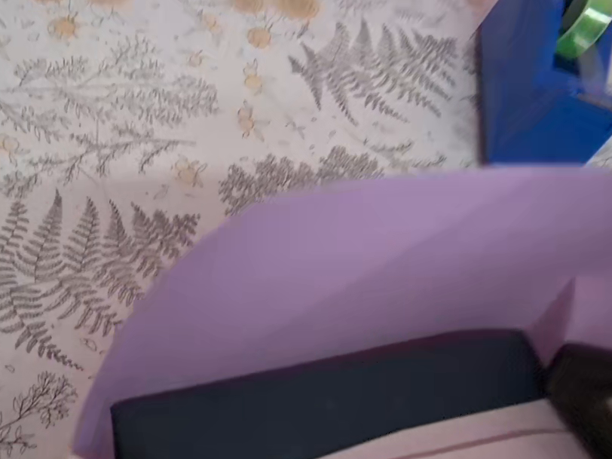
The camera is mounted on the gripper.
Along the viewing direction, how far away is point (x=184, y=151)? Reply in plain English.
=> Looks like 32 centimetres.
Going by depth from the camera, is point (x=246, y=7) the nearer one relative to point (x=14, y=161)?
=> No.
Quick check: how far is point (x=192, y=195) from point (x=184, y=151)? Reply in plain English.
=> Around 3 centimetres, point to point.
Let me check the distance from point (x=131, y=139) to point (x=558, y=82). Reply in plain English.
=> approx 28 centimetres
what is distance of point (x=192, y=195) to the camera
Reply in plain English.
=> I'd estimate 31 centimetres.
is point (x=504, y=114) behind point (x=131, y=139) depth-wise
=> Yes.
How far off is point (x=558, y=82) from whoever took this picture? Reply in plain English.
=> Looks like 39 centimetres.
